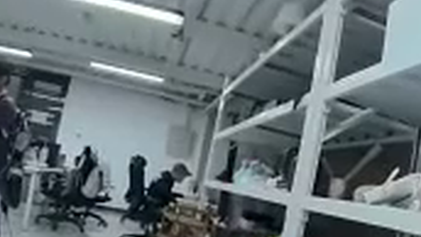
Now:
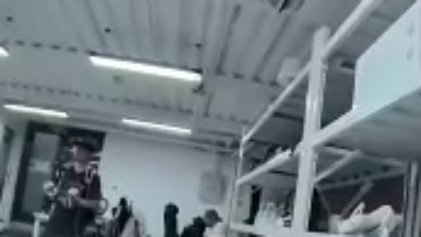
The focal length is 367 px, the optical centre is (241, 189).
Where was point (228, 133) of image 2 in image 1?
[203, 85]
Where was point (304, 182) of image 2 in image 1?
[312, 140]
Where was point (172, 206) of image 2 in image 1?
[140, 158]
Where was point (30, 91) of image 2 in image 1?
out of view
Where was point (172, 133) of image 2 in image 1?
[142, 80]
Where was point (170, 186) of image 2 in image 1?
[136, 137]
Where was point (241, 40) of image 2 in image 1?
out of view
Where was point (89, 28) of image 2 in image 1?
out of view
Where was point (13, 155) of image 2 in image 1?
out of view
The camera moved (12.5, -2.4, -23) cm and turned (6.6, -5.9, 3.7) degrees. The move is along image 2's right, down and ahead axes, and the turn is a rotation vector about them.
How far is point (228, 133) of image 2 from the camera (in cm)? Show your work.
Match in image 1: (203, 85)
Lens distortion: small
Without the rotation = (203, 85) rotated by (-6.6, 5.9, -3.7) degrees = (236, 131)
Disparity in x = 236 − 228 = 8 px, too small to triangulate
Estimated depth ≈ 553.4 cm
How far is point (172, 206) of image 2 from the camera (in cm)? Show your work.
Match in image 1: (140, 158)
Lens distortion: small
Without the rotation = (140, 158) rotated by (-6.6, 5.9, -3.7) degrees = (179, 206)
Disparity in x = 179 − 172 = 7 px, too small to triangulate
Estimated depth ≈ 528.0 cm
